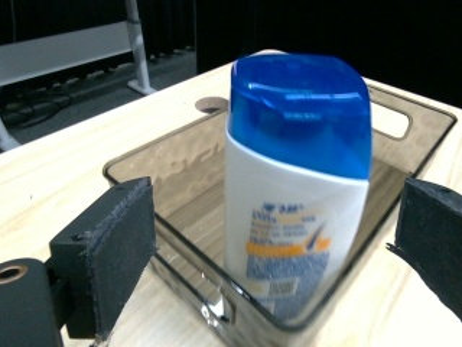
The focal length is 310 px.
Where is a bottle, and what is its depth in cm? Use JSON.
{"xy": [298, 145], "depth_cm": 9.6}
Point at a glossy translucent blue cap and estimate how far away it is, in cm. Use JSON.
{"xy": [301, 119], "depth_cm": 9.0}
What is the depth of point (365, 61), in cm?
96.1
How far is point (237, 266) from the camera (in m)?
0.142
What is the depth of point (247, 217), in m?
0.119
